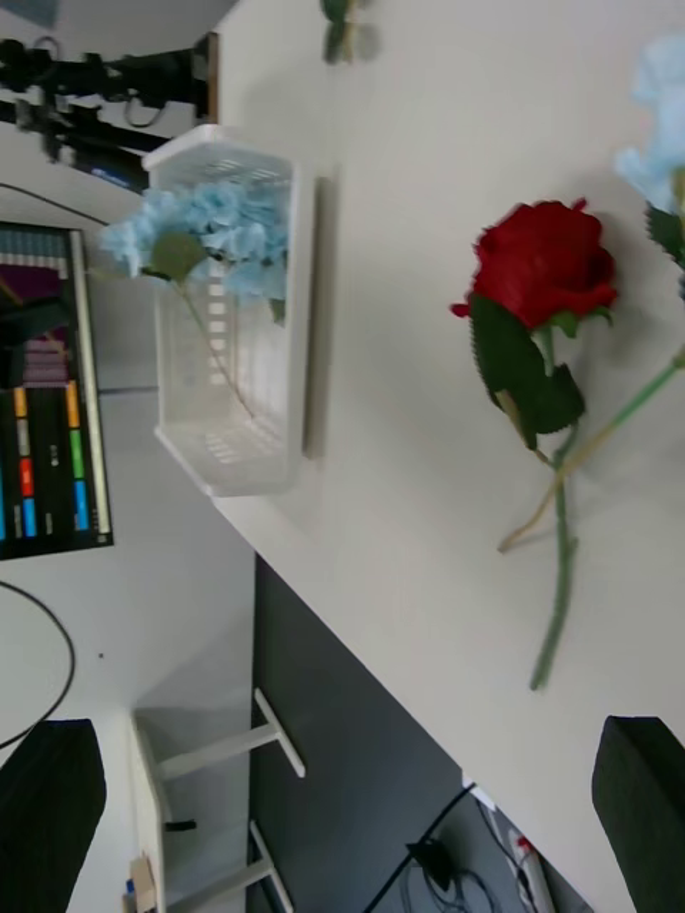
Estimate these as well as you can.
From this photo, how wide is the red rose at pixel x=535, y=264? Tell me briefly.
For the red rose at pixel x=535, y=264, the width is 2.7 inches.

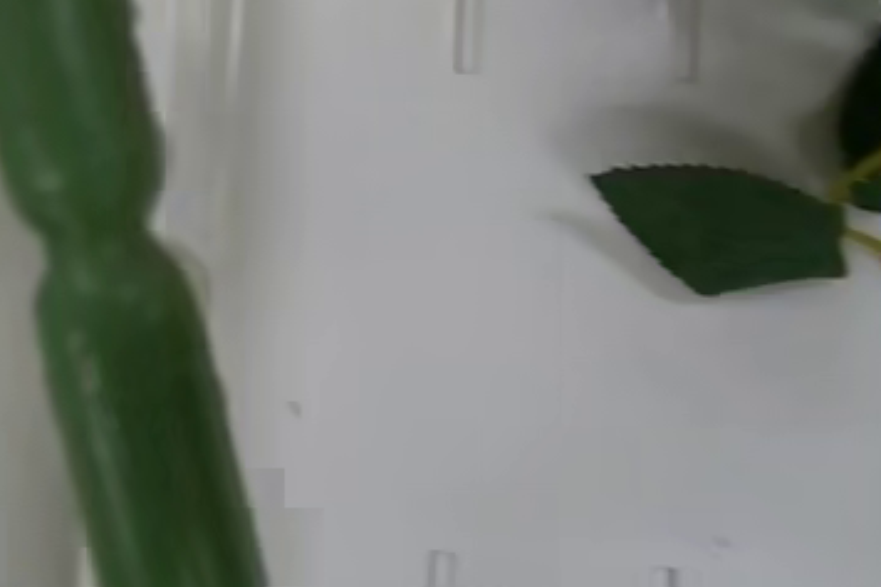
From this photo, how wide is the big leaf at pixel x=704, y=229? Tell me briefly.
For the big leaf at pixel x=704, y=229, the width is 1.1 inches.

